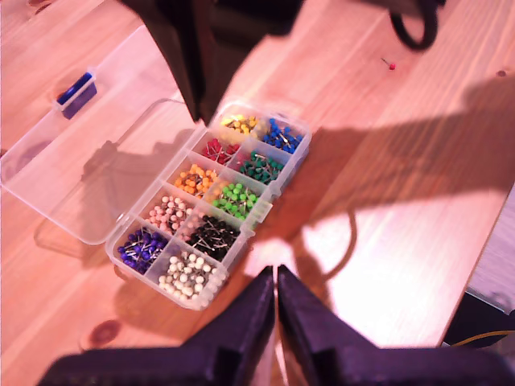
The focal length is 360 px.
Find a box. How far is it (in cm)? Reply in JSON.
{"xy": [93, 168], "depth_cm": 24.4}
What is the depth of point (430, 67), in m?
0.255
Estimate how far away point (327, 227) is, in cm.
20.6
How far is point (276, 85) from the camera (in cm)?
26.3
